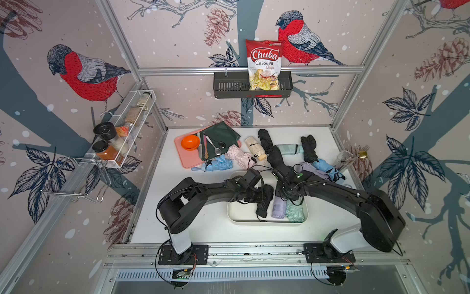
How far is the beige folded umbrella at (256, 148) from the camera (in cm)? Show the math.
Endpoints: (246, 137), (265, 160)
Physical span ≈ 18.3 cm
Apparent span = √((265 - 246)² + (160 - 137)²) = 30 px
Focal length ≈ 180 px
Depth = focal length · physical span / apparent span = 180 · 18.3 / 30 = 109.8 cm
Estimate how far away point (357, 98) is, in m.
1.03
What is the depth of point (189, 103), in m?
1.14
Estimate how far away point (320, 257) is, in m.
0.73
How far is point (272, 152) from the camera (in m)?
1.04
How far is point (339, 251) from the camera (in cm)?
62.1
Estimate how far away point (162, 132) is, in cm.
126.9
